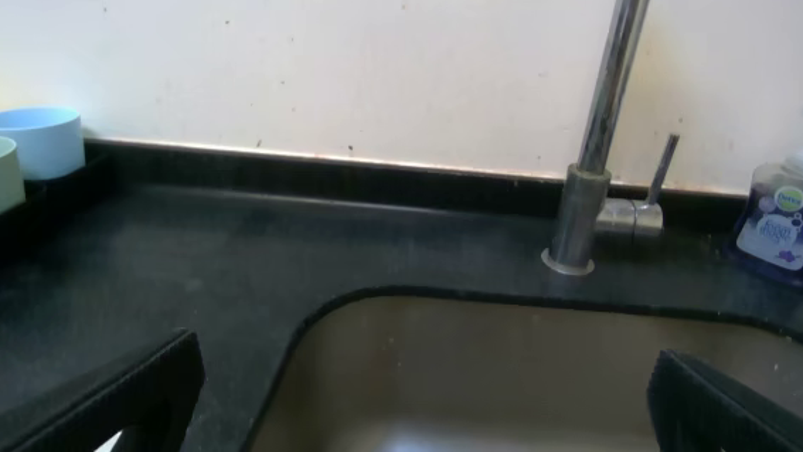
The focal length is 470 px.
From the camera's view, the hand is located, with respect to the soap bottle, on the left.
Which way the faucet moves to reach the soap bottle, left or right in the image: right.
